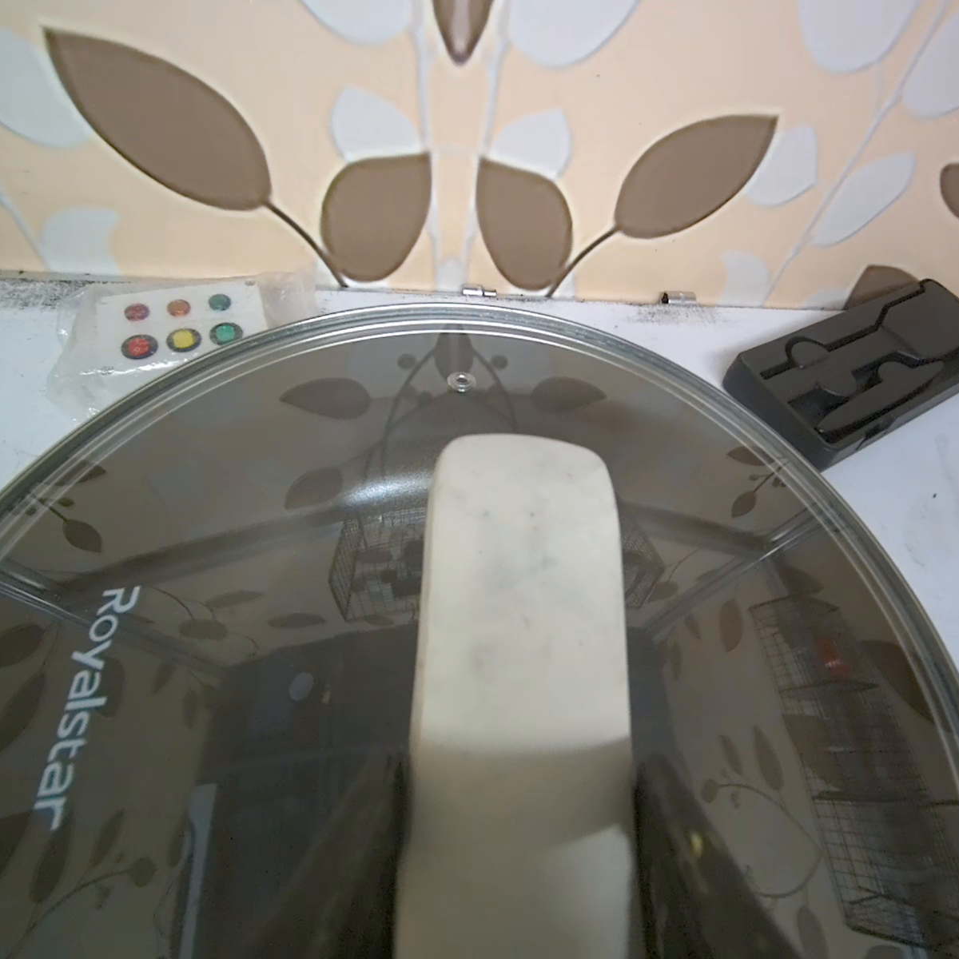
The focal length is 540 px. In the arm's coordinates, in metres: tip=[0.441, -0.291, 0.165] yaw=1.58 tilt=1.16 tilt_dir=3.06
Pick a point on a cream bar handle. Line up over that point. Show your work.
Cream bar handle: at (521, 582)
Going straight down, the gripper lands at: (522, 779)
Gap right in the image: about -0.003 m
Gap up in the image: about 0.029 m
Image right, in the arm's axes = (cos(yaw), sin(yaw)) = (cos(1.58), sin(1.58)) = (-0.009, 1.000)
Image up, in the arm's axes = (-sin(yaw), cos(yaw)) = (-1.000, -0.009)
Move = gap right * image right + gap up * image up = -0.003 * (-0.009, 1.000) + 0.029 * (-1.000, -0.009) = (-0.029, -0.003) m
New position = tip + move = (0.441, -0.291) + (-0.029, -0.003) = (0.412, -0.294) m
Distance to move = sqrt((-0.029)^2 + (-0.003)^2) = 0.029 m
Lined up already (within 0.02 m)? 0.029 >= 0.02, so no
